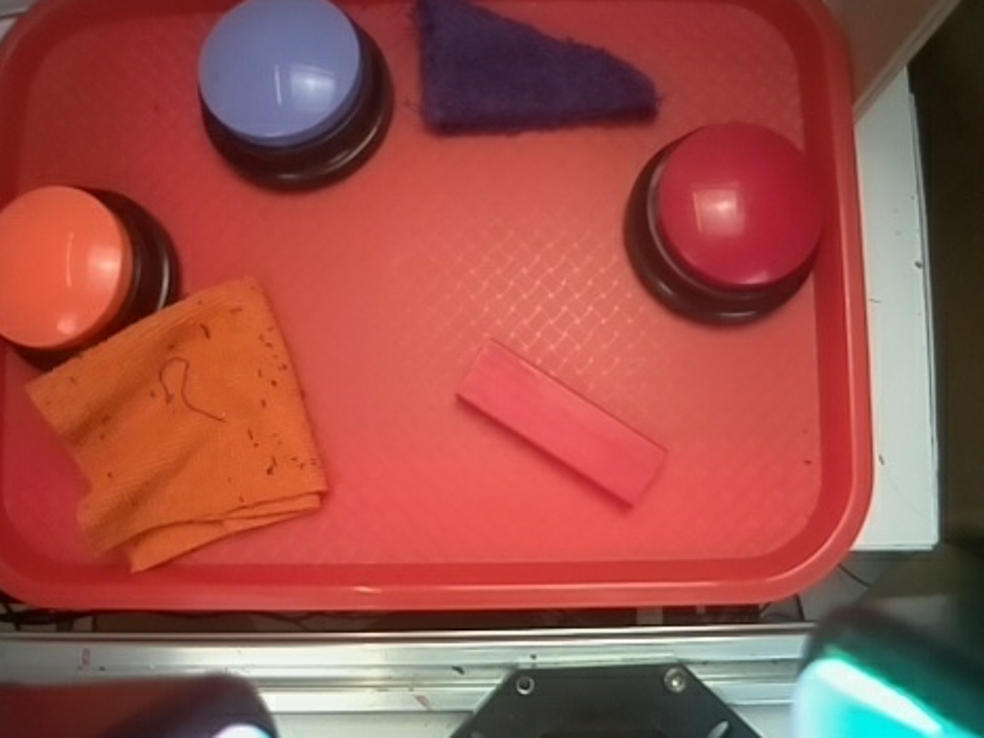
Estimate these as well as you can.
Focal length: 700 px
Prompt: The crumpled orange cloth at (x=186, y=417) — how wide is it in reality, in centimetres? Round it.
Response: 10 centimetres

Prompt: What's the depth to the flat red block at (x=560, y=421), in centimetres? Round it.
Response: 29 centimetres

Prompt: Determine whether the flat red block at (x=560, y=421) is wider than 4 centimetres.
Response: No

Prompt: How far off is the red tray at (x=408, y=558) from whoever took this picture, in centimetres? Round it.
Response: 30 centimetres

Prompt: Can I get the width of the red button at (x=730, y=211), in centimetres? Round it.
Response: 7 centimetres

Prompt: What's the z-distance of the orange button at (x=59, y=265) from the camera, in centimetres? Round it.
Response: 26 centimetres

